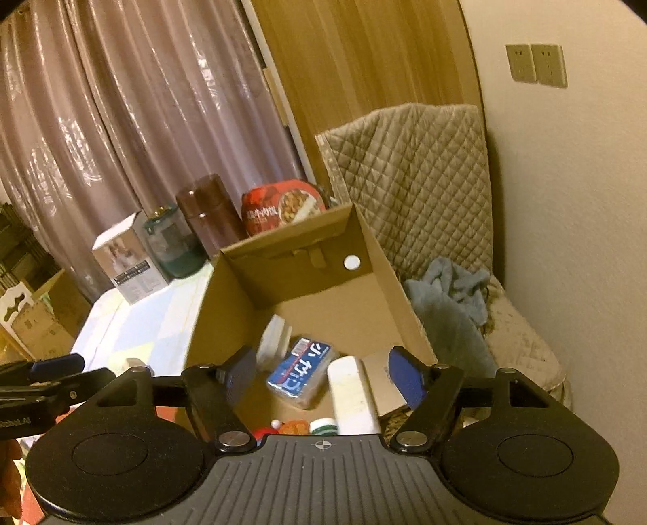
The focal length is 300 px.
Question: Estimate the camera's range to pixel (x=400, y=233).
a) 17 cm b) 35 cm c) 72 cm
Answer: c

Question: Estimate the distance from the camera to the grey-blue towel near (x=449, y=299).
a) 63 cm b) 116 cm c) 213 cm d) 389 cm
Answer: a

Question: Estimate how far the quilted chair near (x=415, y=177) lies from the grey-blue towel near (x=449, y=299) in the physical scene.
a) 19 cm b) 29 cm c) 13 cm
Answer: b

